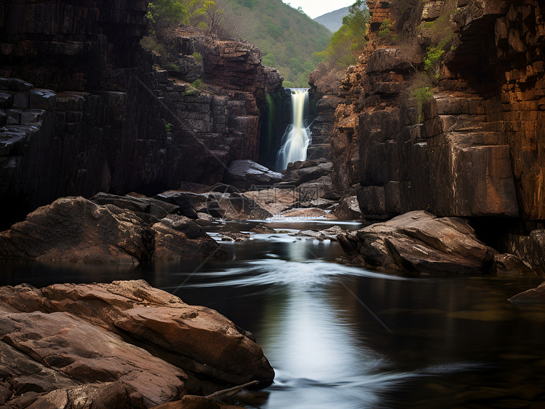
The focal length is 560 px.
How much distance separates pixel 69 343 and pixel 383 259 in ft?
35.6

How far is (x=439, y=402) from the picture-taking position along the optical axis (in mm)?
5566

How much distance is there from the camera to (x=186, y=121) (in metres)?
44.4

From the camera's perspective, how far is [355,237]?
16021 mm

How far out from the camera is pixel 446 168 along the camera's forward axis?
15.6 metres

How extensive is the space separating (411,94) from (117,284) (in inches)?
618

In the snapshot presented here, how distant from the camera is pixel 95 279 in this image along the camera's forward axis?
12.2 meters

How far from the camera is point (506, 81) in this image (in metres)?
14.5

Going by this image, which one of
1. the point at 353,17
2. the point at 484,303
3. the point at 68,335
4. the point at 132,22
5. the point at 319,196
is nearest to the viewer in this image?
the point at 68,335

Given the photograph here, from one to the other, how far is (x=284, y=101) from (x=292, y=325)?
45.1 m

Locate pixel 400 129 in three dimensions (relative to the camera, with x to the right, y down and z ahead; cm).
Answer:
(488, -287, 2138)

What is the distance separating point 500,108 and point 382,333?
30.6 ft

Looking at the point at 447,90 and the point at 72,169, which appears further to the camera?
the point at 72,169

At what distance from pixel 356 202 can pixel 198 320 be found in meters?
26.1

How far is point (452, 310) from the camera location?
9.86 m

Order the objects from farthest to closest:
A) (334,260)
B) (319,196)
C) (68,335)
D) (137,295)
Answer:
(319,196) > (334,260) > (137,295) > (68,335)

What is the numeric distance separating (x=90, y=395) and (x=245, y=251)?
14564mm

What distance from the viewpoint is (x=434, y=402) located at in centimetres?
555

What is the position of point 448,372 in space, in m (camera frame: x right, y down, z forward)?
(2.02, 1.94, 6.46)

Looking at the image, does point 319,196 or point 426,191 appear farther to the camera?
point 319,196

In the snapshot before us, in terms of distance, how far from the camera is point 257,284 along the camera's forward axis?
12.9 meters

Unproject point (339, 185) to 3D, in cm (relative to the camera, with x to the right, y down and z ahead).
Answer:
(446, -124, 3730)

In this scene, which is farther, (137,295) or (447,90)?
(447,90)
